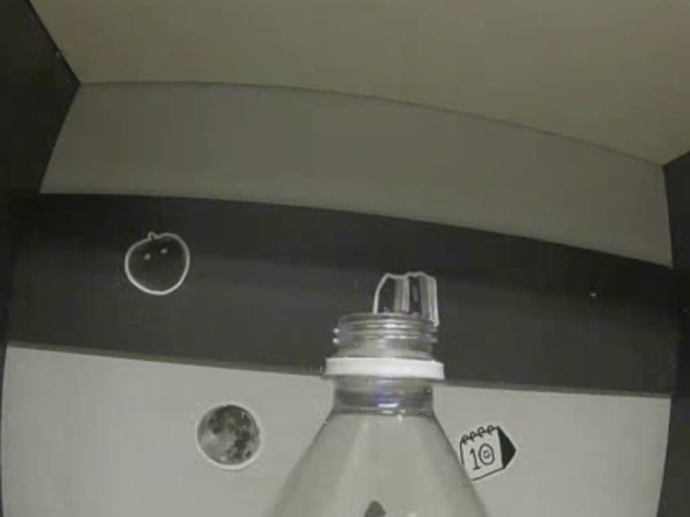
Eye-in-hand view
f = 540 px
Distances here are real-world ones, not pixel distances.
The spot at pixel (28, 176) and the spot at pixel (252, 243) sit about 16.2 cm from each other.
The z-distance from the camera to the spot at pixel (556, 409) is 32.0 cm.
The spot at pixel (28, 176) sits 29.9 cm from the camera.
The distance between the lens and the spot at pixel (301, 266) is 31.8 cm.
The distance from the camera to the spot at pixel (602, 379) comes out to 33.0 cm.
The spot at pixel (207, 32) appears at a camera distance of 30.3 cm.
